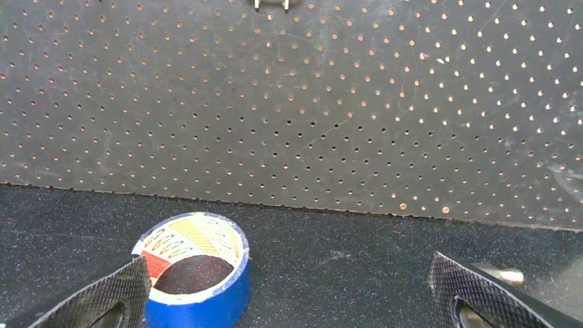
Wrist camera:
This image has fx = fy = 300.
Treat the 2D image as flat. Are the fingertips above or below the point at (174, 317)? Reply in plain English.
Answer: In the 2D image, the fingertips are above the point at (174, 317).
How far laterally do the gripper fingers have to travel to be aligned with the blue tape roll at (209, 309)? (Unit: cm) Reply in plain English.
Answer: Laterally, the blue tape roll at (209, 309) lies away from the gripper tips by 5.7 cm left.
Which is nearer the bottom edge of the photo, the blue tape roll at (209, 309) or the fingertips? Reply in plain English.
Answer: The blue tape roll at (209, 309) is nearer the bottom of the photo than the fingertips.
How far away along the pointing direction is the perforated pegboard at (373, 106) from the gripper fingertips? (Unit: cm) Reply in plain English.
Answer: The approach-axis offset between the TCP and the perforated pegboard at (373, 106) is 23.3 cm.
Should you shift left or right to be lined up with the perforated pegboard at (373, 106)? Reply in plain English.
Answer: To bring the tool in line with the perforated pegboard at (373, 106), nudge it right.
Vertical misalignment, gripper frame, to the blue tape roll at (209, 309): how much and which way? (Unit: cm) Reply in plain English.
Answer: Relative to where the jaws point in the wrist view, the blue tape roll at (209, 309) is 11.1 cm down.
